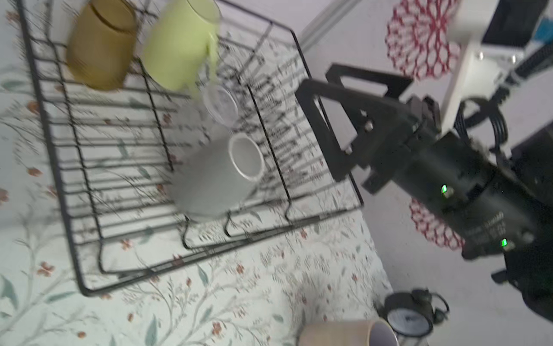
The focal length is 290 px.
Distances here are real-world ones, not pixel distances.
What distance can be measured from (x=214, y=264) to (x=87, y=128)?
0.728ft

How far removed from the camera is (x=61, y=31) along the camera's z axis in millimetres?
340

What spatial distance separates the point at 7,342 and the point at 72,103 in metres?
0.241

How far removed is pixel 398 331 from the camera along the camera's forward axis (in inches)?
24.28

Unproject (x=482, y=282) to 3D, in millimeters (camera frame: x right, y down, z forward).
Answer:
(437, 228, 694)

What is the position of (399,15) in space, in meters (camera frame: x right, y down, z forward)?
(0.275, -0.336, 0.771)

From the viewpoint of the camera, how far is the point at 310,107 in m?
0.256

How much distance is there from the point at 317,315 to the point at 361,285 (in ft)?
0.540

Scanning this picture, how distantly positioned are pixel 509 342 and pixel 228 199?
707 mm

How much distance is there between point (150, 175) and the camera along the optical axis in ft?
1.151

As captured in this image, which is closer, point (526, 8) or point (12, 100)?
point (526, 8)

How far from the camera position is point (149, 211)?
1.091 ft

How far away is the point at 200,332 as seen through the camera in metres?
0.320

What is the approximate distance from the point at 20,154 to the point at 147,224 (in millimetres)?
144

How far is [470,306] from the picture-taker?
706mm

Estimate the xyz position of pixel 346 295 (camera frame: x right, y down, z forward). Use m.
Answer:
(0.127, 0.218, 0.555)

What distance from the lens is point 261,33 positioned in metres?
0.708

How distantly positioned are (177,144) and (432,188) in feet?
0.997

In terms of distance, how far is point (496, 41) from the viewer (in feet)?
0.791

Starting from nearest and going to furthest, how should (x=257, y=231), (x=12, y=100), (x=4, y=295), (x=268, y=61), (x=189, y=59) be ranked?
(x=4, y=295) < (x=12, y=100) < (x=189, y=59) < (x=257, y=231) < (x=268, y=61)

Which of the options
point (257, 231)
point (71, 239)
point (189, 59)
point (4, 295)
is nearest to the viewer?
point (71, 239)

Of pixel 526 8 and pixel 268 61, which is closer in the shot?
pixel 526 8

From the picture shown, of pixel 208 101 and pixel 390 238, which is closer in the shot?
pixel 208 101
